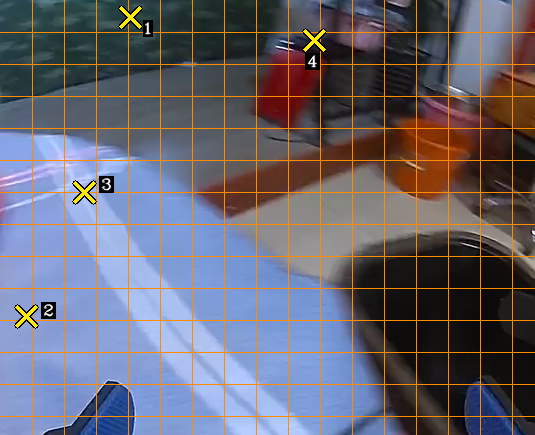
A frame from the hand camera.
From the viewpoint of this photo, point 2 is 8.4 inches away.
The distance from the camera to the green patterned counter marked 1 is 84.2 inches.
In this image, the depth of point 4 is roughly 70.0 inches.
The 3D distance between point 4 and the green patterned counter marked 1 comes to 42.6 inches.
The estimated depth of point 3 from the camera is 12.7 inches.
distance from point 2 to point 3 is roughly 5.2 inches
